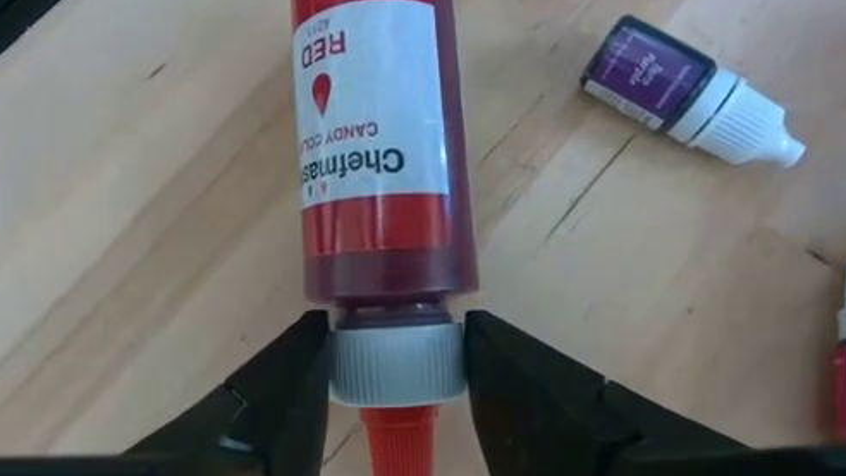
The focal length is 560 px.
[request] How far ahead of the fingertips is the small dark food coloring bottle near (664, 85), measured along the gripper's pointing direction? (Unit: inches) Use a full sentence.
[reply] Measured along the approach axis, the fingertips are short of the small dark food coloring bottle near (664, 85) by 1.2 in.
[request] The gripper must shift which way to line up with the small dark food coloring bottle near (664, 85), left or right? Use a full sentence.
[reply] In the photo, the small dark food coloring bottle near (664, 85) is found to the right of the gripper.
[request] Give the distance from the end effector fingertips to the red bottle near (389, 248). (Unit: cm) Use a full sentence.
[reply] The distance from the fingertips to the red bottle near (389, 248) is 2.4 cm.
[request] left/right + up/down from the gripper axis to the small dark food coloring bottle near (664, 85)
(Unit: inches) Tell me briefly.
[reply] The gripper should go 2.2 in right and 1.8 in up.
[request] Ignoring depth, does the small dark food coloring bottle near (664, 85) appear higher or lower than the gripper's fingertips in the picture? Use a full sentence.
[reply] The small dark food coloring bottle near (664, 85) is higher in the picture.
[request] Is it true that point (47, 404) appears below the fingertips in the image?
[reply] Yes.
